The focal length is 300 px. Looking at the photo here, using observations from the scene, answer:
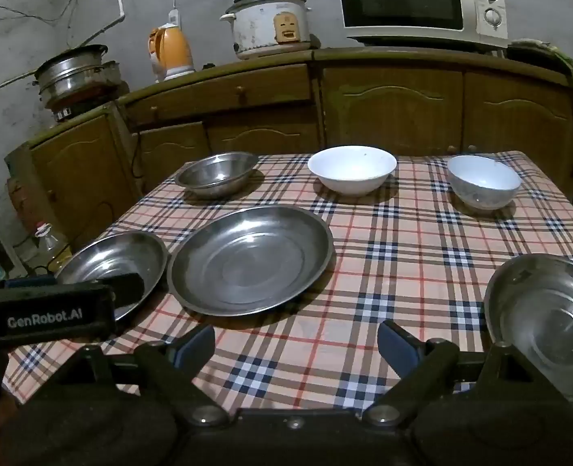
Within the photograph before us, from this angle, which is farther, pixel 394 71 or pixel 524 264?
pixel 394 71

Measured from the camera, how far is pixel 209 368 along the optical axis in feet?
0.871

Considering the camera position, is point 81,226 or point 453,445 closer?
point 453,445

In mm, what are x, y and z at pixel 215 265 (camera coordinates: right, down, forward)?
(-97, 44, 404)

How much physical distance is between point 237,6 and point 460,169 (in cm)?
86.5

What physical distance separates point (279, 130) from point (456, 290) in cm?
69.8

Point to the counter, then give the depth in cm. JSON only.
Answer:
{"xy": [415, 253], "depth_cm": 35.9}

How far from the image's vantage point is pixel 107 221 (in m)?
1.150

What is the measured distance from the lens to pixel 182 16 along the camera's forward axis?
1156 mm

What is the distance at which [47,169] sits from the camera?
929mm

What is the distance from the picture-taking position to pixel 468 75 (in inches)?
22.48

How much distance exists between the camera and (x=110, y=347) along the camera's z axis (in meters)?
0.300

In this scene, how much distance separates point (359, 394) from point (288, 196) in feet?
1.223

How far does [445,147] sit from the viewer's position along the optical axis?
69.5cm

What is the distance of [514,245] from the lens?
33.5cm

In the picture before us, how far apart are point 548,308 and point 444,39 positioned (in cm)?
71.5

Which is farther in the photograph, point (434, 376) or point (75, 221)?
point (75, 221)

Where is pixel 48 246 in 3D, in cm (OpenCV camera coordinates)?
(-101.3, 3.6, 98.8)
